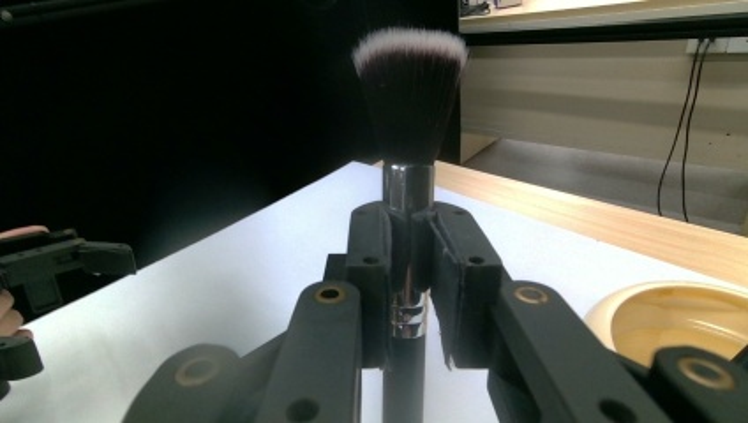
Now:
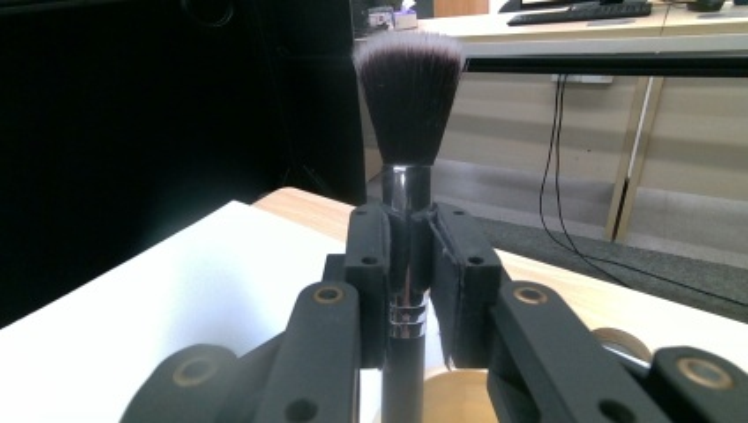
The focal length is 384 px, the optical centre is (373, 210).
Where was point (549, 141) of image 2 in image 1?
[677, 124]
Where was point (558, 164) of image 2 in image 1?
[686, 150]
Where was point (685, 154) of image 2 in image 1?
out of view
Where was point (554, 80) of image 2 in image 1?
[691, 51]
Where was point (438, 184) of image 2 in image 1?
[530, 172]
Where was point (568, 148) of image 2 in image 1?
[701, 132]
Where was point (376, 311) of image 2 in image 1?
on the gripper
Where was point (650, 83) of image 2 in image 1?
out of view
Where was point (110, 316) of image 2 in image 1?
[255, 252]
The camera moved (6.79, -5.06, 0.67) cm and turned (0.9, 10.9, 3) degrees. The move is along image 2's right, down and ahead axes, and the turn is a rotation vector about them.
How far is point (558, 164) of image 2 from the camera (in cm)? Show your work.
Match in image 1: (686, 150)
Lens distortion: small
Without the rotation = (686, 150) rotated by (-0.9, -10.9, -3) degrees = (576, 150)
Shift in x = 576 - 558 = 18 px
Pixels from centre = 576 - 373 = 203 px
Depth = (focal length * move right - pixels from centre * move ahead) / shift = (384 * 6.79 - 203 * 0.67) / 18 = (2607.36 - 136.01) / 18 = 2471.35 / 18 = 137.3 cm
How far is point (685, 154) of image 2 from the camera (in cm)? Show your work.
Match in image 1: out of view, so can't triangulate
Depth by eye ~ 115.0 cm
